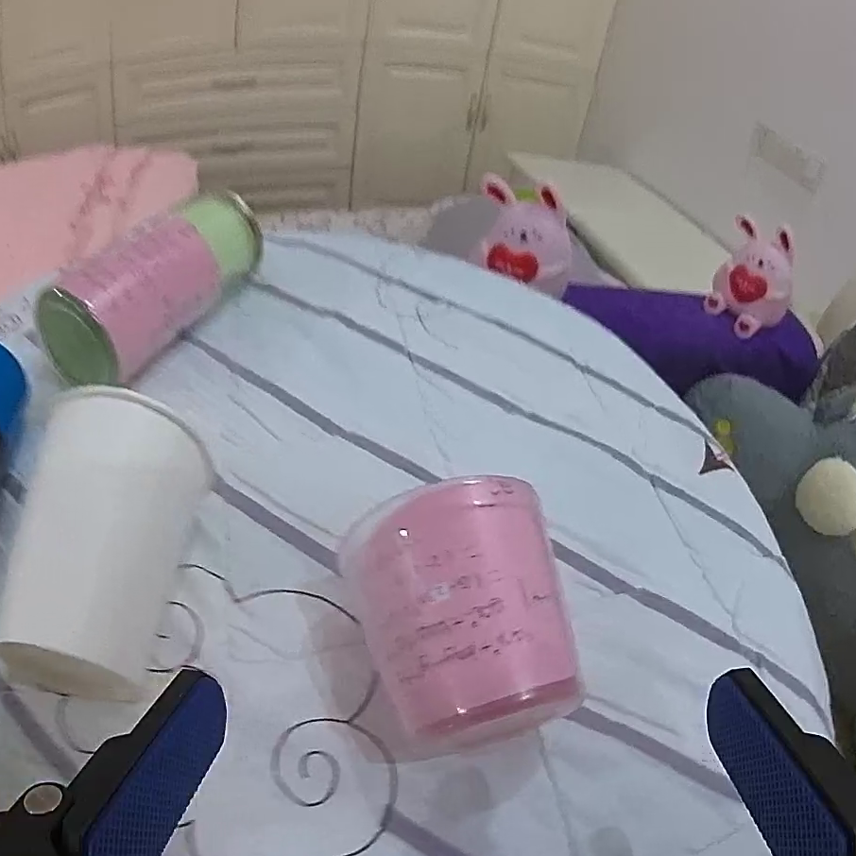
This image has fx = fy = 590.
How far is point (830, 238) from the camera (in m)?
0.90
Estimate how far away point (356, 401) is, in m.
0.28
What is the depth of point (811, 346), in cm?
73.0
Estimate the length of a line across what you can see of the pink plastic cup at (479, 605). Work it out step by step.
Real span ≈ 5.9 cm
Edges: (364, 640), (560, 582)
Apparent span = √((560 − 364)² + (640 − 582)²) = 204 px
